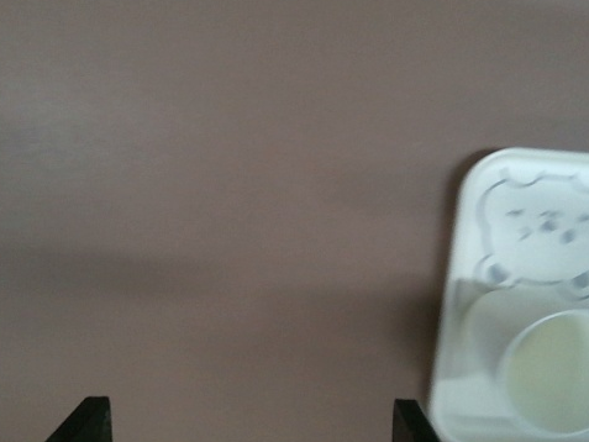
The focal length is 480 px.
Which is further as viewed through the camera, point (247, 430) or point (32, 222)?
point (247, 430)

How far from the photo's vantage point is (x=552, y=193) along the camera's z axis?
33.6 centimetres

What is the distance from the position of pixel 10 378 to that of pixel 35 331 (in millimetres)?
43

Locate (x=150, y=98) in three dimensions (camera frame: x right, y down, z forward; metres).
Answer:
(-0.097, -0.082, 0.321)

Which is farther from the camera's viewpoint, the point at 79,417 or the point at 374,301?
the point at 374,301

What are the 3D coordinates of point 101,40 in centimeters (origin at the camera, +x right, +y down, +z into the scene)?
(-12.7, -11.9, 31.6)

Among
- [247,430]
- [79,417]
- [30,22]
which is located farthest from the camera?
[247,430]

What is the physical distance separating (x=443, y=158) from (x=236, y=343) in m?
0.197

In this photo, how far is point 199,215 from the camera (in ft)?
1.090

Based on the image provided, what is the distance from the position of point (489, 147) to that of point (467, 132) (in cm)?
1.9

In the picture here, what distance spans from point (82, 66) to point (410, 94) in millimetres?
220

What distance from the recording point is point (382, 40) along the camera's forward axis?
322 mm

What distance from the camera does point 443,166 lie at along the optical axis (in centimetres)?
33.4

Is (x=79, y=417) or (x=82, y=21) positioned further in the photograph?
(x=82, y=21)

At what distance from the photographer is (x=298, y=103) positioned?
0.326 m

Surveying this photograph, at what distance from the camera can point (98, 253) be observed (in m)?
0.333

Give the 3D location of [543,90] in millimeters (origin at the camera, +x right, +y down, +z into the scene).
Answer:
(168, -88, 330)

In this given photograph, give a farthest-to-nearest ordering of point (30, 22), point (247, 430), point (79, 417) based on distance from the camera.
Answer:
point (247, 430) → point (30, 22) → point (79, 417)

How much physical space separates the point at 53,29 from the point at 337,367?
30.4 cm

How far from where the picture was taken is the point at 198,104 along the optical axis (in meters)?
0.323

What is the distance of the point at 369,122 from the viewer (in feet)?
1.079

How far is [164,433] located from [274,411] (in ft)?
0.280

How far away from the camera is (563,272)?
0.345m
